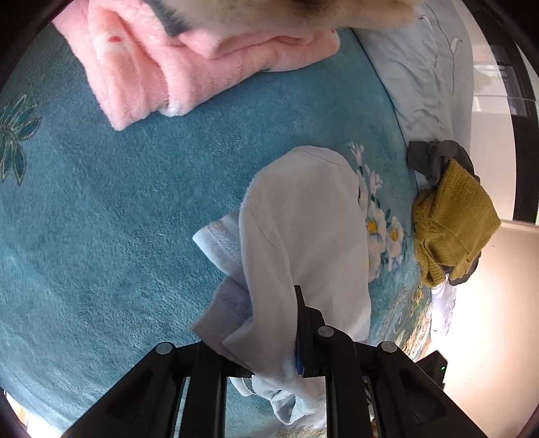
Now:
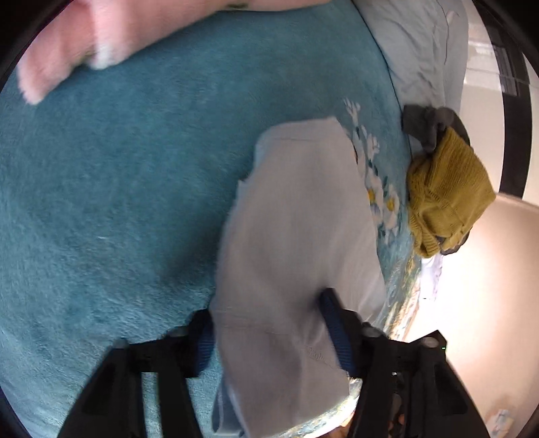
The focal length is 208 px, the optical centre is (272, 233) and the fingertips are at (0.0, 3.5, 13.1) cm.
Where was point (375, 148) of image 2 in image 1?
[378, 184]
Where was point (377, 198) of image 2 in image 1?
[379, 228]
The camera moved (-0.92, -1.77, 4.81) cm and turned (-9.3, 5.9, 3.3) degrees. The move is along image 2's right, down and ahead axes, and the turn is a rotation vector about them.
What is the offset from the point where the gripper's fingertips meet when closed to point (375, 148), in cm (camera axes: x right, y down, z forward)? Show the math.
In image 1: (378, 184)
Lens distortion: too large to triangulate
Estimated depth ≈ 24.0 cm
Right of the camera ≈ 14.0 cm
Down from the camera ≈ -11.6 cm
Offset = (right, down, depth) − fingertips = (14.0, -11.6, 24.0) − (0.0, 3.5, 13.1) = (14.0, -15.1, 10.9) cm
If I closed now, would that point be between the fingertips? no
